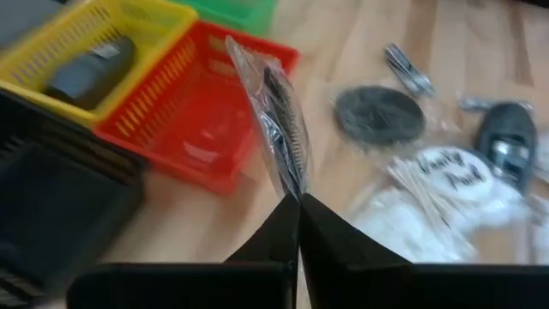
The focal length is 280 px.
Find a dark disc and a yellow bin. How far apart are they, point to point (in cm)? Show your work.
Dark disc: at (380, 118), depth ≈ 29.0 cm
Yellow bin: at (155, 21), depth ≈ 29.6 cm
Gap in the image plane ≈ 26.1 cm
Depth gap = 29.6 − 29.0 = 0.6 cm
Total distance = √(gap in the image plane² + depth gap²) = √(26.1² + 0.6²) = 26.1 cm
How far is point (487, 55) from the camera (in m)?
0.376
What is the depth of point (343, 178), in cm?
26.0
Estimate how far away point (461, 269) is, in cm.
3.5
